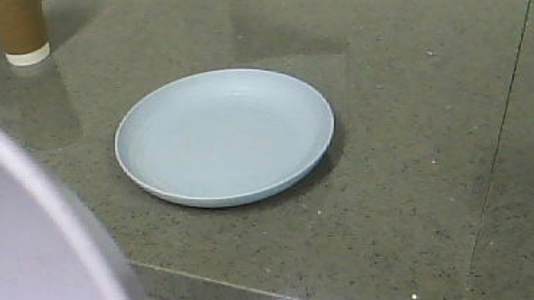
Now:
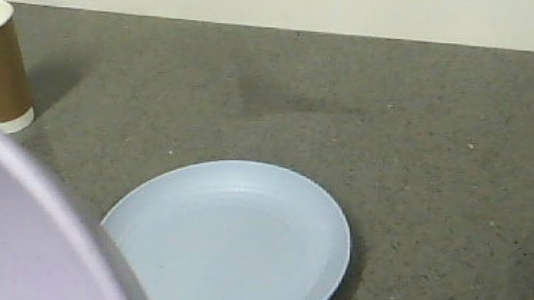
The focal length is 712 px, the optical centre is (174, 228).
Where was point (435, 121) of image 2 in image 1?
[400, 37]
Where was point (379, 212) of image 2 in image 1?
[355, 105]
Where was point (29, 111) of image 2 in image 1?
[46, 46]
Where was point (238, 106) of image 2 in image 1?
[230, 34]
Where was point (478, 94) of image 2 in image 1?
[436, 15]
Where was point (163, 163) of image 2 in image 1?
[169, 80]
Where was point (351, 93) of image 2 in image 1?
[328, 19]
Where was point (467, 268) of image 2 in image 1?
[428, 140]
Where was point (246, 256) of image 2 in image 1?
[247, 141]
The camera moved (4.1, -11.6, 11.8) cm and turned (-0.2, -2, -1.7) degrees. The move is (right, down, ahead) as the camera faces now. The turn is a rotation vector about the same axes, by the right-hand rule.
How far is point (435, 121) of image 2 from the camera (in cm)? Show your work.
Match in image 1: (400, 37)
Lens distortion: small
With the camera's turn undone = (400, 37) rotated by (0.2, 2, 1.7) degrees = (434, 39)
Disparity in y = 39 - 121 = -82 px
Pixels from centre = 39 - 228 = -189 px
Depth = (focal length * move down - pixels from centre * move ahead) / disparity = (712 * (-11.6) - (-189) * 11.8) / (-82) = (-8259.2 - (-2230.2)) / (-82) = -6029 / (-82) = 73.5 cm
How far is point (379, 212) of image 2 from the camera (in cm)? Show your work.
Match in image 1: (355, 105)
Lens distortion: small
With the camera's turn undone = (355, 105) rotated by (0.2, 2, 1.7) degrees = (385, 107)
Disparity in y = 107 - 212 = -105 px
Pixels from centre = 107 - 228 = -121 px
Depth = (focal length * move down - pixels from centre * move ahead) / disparity = (712 * (-11.6) - (-121) * 11.8) / (-105) = (-8259.2 - (-1427.8)) / (-105) = -6831.4 / (-105) = 65.1 cm
